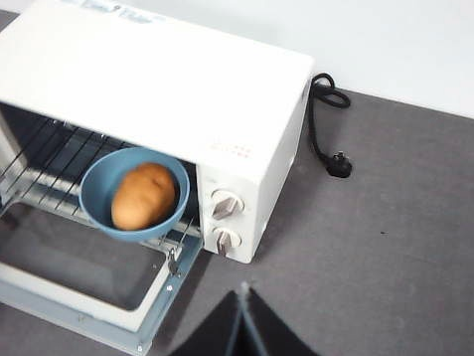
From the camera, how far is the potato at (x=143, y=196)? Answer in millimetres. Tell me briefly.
In this image, the depth of the potato at (x=143, y=196) is roughly 481 mm.
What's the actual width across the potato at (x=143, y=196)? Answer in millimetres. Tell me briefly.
The real-world width of the potato at (x=143, y=196) is close to 70 mm.
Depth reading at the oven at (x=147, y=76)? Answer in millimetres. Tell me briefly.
From the lens, the oven at (x=147, y=76) is about 502 mm away.
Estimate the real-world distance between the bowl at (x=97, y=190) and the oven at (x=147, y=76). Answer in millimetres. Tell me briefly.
The estimated distance from the oven at (x=147, y=76) to the bowl at (x=97, y=190) is 141 mm.
